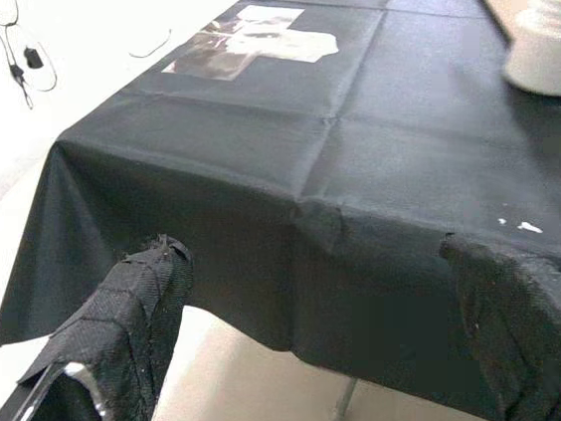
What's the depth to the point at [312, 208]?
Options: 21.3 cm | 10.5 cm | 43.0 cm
21.3 cm
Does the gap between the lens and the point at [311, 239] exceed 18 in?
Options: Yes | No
No
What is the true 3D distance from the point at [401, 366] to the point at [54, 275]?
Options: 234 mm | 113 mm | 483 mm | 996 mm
234 mm
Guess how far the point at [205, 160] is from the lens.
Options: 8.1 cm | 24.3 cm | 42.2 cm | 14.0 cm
24.3 cm
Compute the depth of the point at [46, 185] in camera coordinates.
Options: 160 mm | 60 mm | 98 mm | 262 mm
262 mm
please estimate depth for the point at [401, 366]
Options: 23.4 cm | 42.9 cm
23.4 cm
